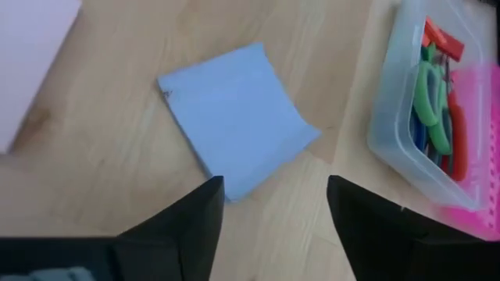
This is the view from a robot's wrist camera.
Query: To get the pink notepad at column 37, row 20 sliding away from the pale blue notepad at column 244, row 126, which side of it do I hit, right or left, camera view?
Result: right
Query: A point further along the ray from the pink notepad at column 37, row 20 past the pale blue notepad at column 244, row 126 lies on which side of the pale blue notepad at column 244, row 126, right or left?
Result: right
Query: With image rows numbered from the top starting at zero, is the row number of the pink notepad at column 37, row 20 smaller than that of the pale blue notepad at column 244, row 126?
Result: yes
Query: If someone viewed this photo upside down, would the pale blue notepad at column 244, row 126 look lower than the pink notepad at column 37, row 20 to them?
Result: no
